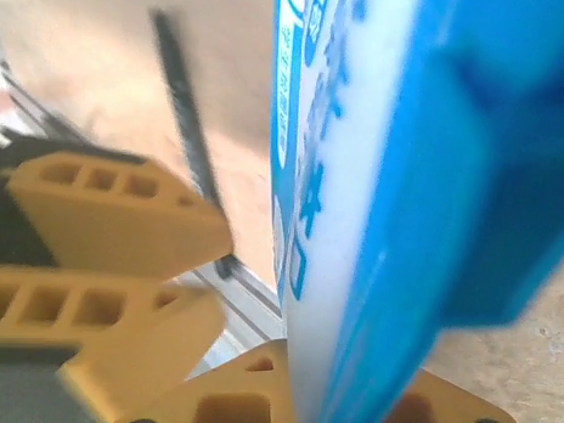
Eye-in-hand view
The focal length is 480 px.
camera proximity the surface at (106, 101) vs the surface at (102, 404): surface at (102, 404)
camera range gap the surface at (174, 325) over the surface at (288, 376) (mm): 41
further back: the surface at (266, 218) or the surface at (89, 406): surface at (266, 218)
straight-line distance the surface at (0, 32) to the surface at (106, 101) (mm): 333
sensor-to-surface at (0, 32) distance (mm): 572
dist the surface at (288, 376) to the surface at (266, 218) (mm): 143
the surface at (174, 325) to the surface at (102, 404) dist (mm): 22
